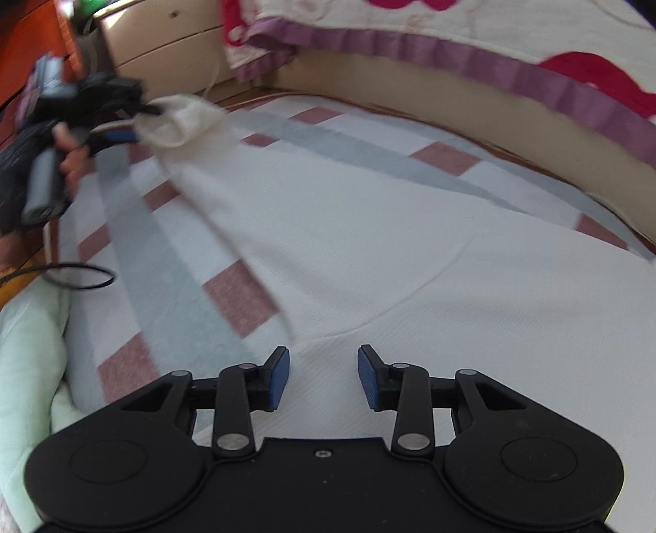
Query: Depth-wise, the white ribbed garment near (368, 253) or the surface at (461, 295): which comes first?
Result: The surface at (461, 295)
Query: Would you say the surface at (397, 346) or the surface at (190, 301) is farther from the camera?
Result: The surface at (190, 301)
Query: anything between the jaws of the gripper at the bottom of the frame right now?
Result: No, its jaws are open with nothing gripped between them.
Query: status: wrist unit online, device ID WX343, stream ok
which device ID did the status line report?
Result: WX343
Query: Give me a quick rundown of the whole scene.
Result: A large white cloth is spread over a checked sheet in grey, white and reddish-brown, with an open black gripper in the foreground. At the left, a hand is working a second black gripper device by a raised corner of the cloth. Along the top there's a beige edge with a white, red and purple-trimmed textile hanging over it.
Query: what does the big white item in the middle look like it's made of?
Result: It looks like soft, textured fabric.
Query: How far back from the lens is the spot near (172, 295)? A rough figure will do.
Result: 24 cm
